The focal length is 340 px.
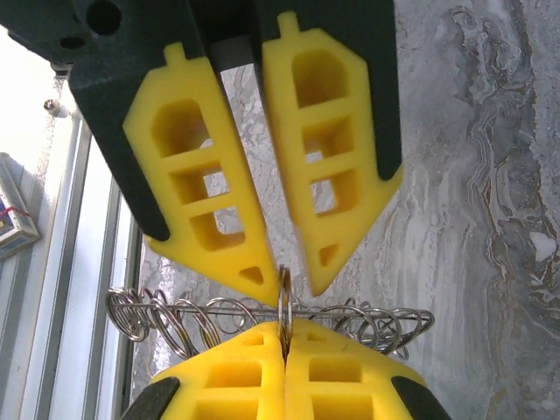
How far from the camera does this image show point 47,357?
0.733 feet

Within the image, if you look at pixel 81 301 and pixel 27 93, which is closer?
pixel 81 301

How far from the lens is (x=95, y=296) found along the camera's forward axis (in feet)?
0.773

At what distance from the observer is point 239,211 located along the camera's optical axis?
7.5cm

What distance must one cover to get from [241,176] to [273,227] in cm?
17.8

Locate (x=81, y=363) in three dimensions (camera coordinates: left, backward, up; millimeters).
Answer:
(131, -223, -101)

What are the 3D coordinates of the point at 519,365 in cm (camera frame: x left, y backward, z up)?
(-15.6, -22.2, -10.2)

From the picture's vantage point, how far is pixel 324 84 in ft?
0.244

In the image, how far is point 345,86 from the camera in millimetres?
70

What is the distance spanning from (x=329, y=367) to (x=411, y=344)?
7.11 inches

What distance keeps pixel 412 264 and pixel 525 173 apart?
4.71 inches

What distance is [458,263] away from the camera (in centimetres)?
24.2

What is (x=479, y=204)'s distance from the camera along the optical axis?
0.256 m

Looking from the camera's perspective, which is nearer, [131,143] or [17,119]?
[131,143]

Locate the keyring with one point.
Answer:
(284, 302)

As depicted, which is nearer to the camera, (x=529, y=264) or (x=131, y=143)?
(x=131, y=143)

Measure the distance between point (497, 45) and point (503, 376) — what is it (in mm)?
271

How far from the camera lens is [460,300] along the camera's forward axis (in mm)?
235
